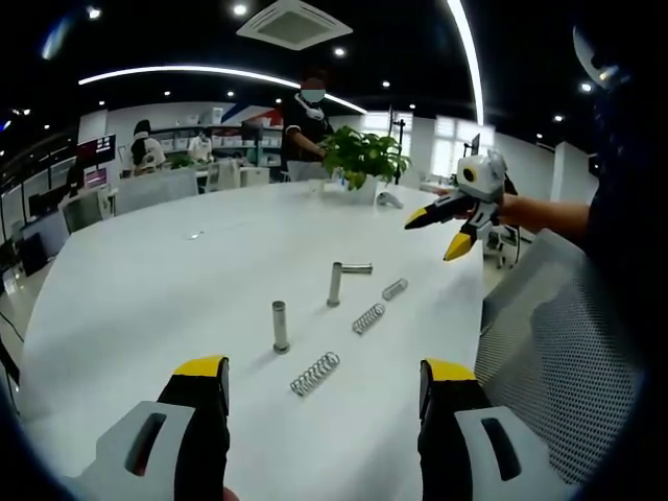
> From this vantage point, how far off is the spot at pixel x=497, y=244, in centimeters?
282.5
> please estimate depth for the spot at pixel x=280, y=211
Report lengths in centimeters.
69.4
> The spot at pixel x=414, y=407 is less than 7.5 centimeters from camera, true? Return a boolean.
false
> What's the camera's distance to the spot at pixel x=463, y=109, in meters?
3.341
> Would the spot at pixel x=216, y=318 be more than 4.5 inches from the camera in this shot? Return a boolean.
true
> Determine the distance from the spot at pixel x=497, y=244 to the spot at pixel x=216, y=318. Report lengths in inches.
150.9
